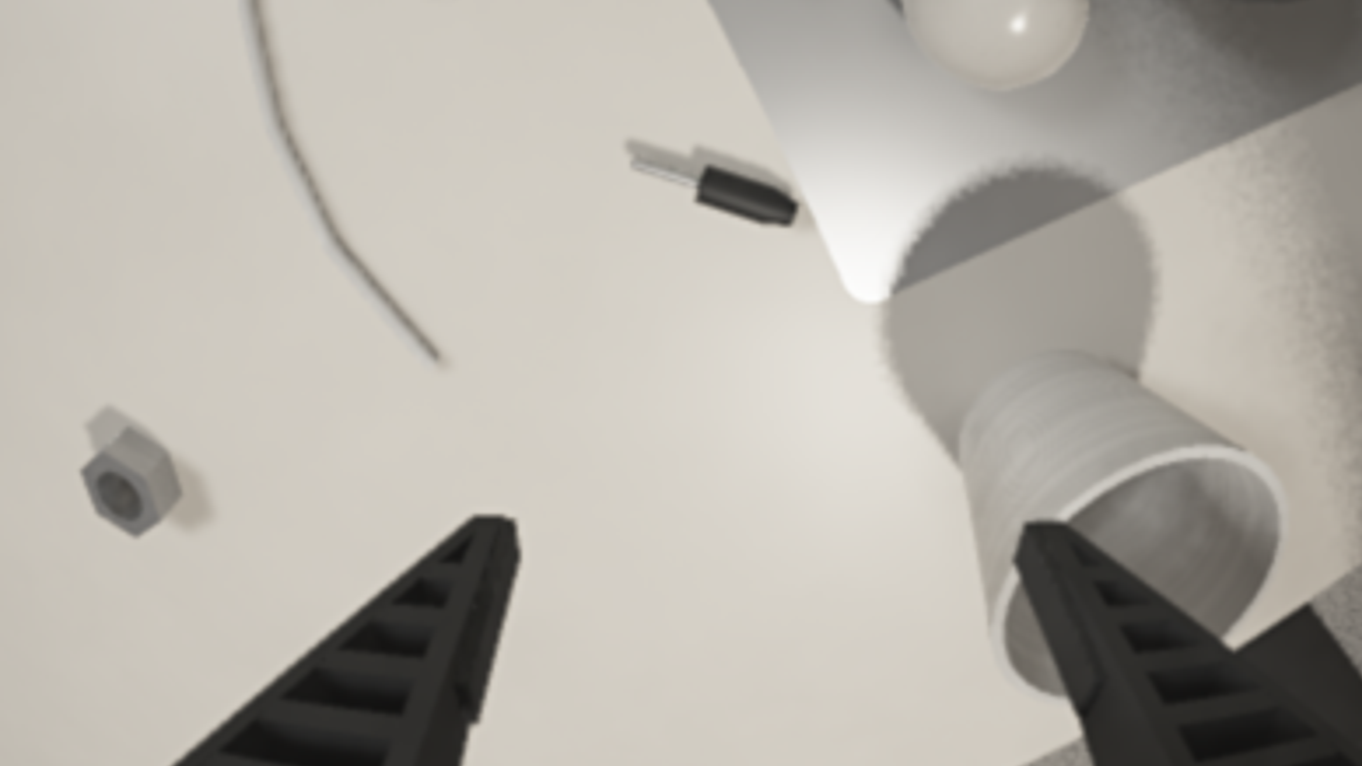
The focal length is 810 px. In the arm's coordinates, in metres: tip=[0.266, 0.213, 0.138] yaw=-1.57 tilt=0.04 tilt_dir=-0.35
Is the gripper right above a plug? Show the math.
Plug: pixel (726, 190)
Where the gripper would land: (734, 243)
Offset right in the image ≈ -0.003 m
Offset up in the image ≈ 0.017 m
Image right, in the arm's axes = (cos(yaw), sin(yaw)) = (cos(-1.57), sin(-1.57)) = (0.001, -1.000)
Image up, in the arm's axes = (-sin(yaw), cos(yaw)) = (1.000, 0.001)
Move = offset right * image right + offset up * image up = -0.003 * (0.001, -1.000) + 0.017 * (1.000, 0.001) = (0.017, 0.003) m
Target = tip + move = (0.266, 0.213) + (0.017, 0.003) = (0.283, 0.216) m
Distance to move = sqrt(0.017^2 + 0.003^2) = 0.017 m
Lined up (within 0.02 m)? 0.017 < 0.02, so yes
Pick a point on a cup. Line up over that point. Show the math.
Cup: pixel (1150, 522)
Where the gripper would land: (734, 243)
Offset right in the image ≈ 0.128 m
Offset up in the image ≈ -0.071 m
Image right, in the arm's axes = (cos(yaw), sin(yaw)) = (cos(-1.57), sin(-1.57)) = (0.001, -1.000)
Image up, in the arm's axes = (-sin(yaw), cos(yaw)) = (1.000, 0.001)
Move = offset right * image right + offset up * image up = 0.128 * (0.001, -1.000) + (-0.071) * (1.000, 0.001) = (-0.071, -0.128) m
Target = tip + move = (0.266, 0.213) + (-0.071, -0.128) = (0.195, 0.085) m
Distance to move = sqrt((-0.071)^2 + (-0.128)^2) = 0.146 m
Lined up before moving (within 0.02 m)? 0.146 >= 0.02, so no
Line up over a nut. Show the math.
Nut: pixel (145, 470)
Where the gripper would land: (734, 243)
Offset right in the image ≈ -0.194 m
Offset up in the image ≈ -0.069 m
Image right, in the arm's axes = (cos(yaw), sin(yaw)) = (cos(-1.57), sin(-1.57)) = (0.001, -1.000)
Image up, in the arm's axes = (-sin(yaw), cos(yaw)) = (1.000, 0.001)
Move = offset right * image right + offset up * image up = -0.194 * (0.001, -1.000) + (-0.069) * (1.000, 0.001) = (-0.069, 0.194) m
Target = tip + move = (0.266, 0.213) + (-0.069, 0.194) = (0.197, 0.407) m
Distance to move = sqrt((-0.069)^2 + 0.194^2) = 0.206 m
Lined up before moving (within 0.02 m)? 0.206 >= 0.02, so no
